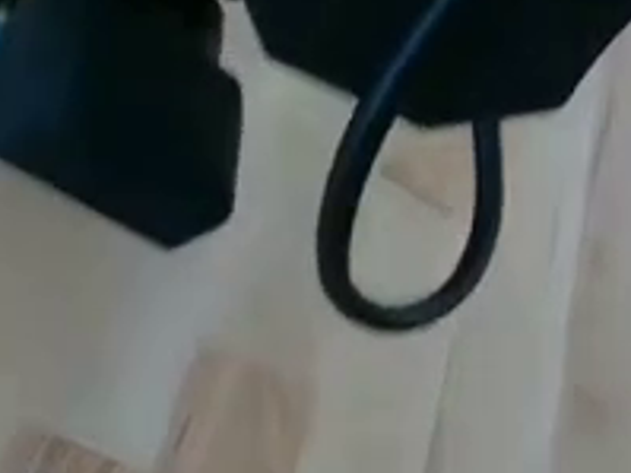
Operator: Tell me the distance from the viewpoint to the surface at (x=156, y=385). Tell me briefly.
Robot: In camera coordinates, the surface at (x=156, y=385) has a depth of 307 millimeters.
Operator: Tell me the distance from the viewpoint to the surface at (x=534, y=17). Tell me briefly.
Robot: In camera coordinates, the surface at (x=534, y=17) has a depth of 175 millimeters.
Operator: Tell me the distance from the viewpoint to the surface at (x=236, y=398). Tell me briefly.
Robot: In camera coordinates, the surface at (x=236, y=398) has a depth of 318 millimeters.
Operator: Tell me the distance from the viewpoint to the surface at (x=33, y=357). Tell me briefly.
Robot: In camera coordinates, the surface at (x=33, y=357) has a depth of 292 millimeters.
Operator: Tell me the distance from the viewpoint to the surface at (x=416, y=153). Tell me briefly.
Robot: In camera coordinates, the surface at (x=416, y=153) has a depth of 404 millimeters.
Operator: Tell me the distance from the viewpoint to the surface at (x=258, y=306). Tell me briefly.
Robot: In camera coordinates, the surface at (x=258, y=306) has a depth of 338 millimeters.
